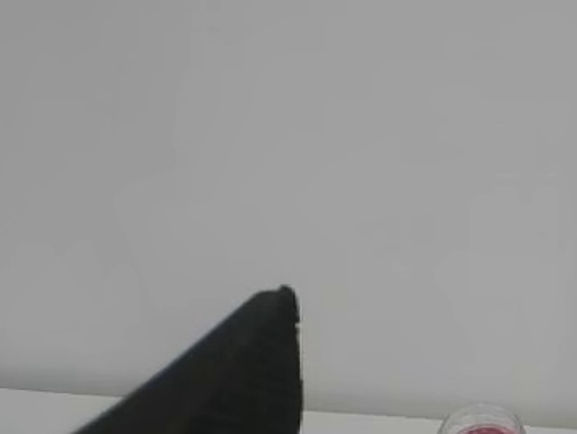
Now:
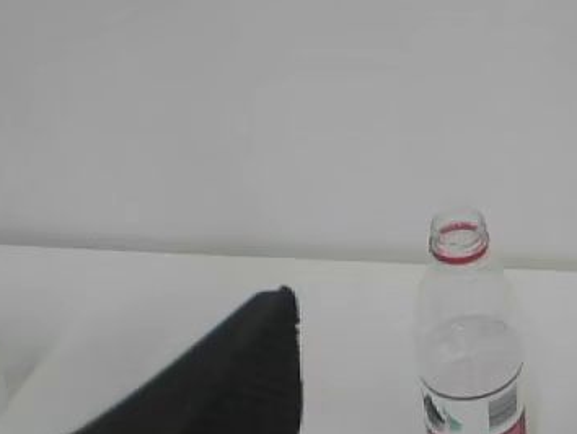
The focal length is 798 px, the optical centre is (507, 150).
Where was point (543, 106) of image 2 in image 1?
out of view
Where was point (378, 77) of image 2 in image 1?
[382, 184]
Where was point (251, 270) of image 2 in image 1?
hidden
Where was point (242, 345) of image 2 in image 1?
on the gripper
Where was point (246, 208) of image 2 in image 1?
hidden
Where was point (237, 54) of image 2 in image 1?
[204, 157]
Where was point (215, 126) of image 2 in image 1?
[179, 246]
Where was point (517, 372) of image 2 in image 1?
out of view
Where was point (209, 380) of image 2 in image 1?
on the gripper
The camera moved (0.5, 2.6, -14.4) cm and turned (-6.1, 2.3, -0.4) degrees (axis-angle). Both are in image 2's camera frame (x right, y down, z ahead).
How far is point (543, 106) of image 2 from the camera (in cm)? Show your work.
Match in image 1: out of view, so can't triangulate
Depth by eye ≈ 63.1 cm
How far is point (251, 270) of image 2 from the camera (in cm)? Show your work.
Match in image 1: hidden, so can't triangulate
Depth by eye ≈ 71.4 cm
